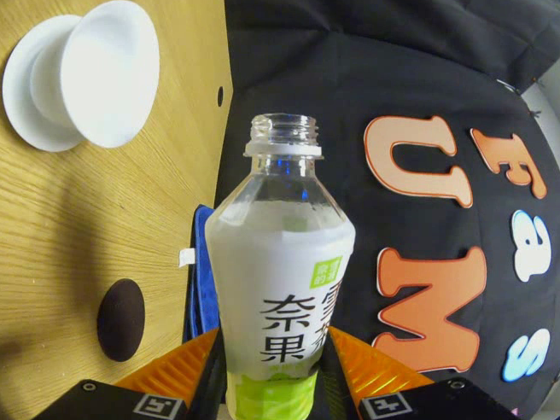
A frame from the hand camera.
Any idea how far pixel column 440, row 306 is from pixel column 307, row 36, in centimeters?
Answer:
85 centimeters
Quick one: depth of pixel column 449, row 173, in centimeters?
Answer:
56 centimeters
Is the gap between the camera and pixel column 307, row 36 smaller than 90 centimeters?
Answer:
yes
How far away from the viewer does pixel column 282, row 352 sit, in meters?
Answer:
0.10 meters
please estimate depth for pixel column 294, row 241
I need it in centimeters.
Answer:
9 centimeters
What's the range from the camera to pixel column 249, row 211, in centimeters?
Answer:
9 centimeters
